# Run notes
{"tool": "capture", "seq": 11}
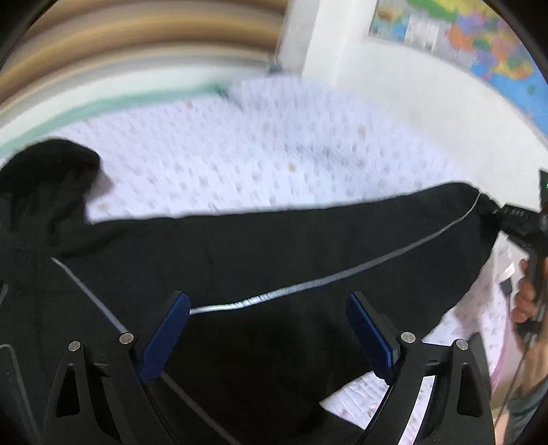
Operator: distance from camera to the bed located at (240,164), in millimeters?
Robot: around 376 millimetres
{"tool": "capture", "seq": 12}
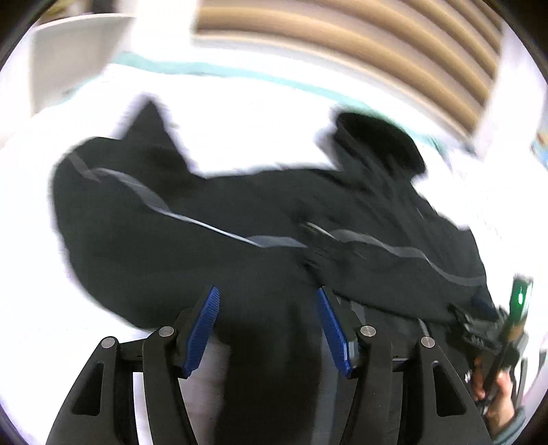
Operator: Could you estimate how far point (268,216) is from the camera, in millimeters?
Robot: around 234 millimetres
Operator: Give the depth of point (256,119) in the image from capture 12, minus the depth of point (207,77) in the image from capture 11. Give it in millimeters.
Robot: -188 millimetres
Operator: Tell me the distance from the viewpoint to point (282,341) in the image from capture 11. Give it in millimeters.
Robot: around 170 millimetres
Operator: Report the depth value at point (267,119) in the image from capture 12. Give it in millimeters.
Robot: around 451 millimetres
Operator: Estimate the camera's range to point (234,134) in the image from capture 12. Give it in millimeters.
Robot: around 383 millimetres
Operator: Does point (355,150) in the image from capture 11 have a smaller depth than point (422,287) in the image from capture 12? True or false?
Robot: false
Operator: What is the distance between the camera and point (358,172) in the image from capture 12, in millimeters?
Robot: around 329 millimetres
